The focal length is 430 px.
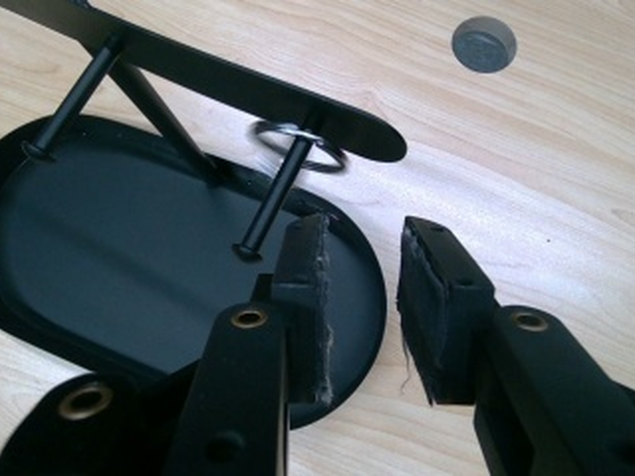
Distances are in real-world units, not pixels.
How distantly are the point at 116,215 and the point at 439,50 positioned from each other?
0.27 m

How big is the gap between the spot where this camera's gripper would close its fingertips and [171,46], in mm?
78

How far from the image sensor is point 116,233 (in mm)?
309

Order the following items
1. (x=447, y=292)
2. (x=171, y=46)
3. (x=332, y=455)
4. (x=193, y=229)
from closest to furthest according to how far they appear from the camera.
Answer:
(x=447, y=292)
(x=171, y=46)
(x=332, y=455)
(x=193, y=229)

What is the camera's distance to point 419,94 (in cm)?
32.1

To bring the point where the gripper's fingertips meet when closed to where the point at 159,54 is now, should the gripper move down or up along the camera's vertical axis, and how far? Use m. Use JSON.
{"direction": "up", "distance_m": 0.059}

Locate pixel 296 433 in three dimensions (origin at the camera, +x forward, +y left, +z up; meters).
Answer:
(0.279, 0.013, -0.126)

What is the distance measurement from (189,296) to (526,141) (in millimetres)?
265

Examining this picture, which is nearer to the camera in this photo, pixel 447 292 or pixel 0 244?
pixel 447 292

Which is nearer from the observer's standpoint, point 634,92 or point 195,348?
point 195,348

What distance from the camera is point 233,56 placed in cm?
33.6

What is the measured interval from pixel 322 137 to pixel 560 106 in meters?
0.27

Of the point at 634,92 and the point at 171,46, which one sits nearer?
the point at 171,46

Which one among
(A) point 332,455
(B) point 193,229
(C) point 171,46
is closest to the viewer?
(C) point 171,46

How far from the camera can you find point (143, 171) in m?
0.32

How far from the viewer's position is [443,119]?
0.32 meters

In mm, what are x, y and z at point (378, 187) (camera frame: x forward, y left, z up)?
(309, -44, 36)

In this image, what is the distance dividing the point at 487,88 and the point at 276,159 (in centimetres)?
16.6

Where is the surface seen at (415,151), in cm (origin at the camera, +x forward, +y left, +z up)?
(31.3, -7.2, 6.3)

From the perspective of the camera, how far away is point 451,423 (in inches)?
10.83

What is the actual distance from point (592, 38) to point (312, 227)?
0.34 metres

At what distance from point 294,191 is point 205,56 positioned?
19.0 cm

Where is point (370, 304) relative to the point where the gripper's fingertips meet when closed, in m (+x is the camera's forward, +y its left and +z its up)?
(0.178, -0.024, -0.038)

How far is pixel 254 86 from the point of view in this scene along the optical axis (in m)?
0.12

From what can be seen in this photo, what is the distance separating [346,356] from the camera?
0.935ft

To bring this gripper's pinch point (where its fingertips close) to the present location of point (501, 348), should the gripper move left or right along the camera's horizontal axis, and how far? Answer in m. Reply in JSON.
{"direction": "right", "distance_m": 0.017}

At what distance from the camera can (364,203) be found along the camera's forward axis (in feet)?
1.01
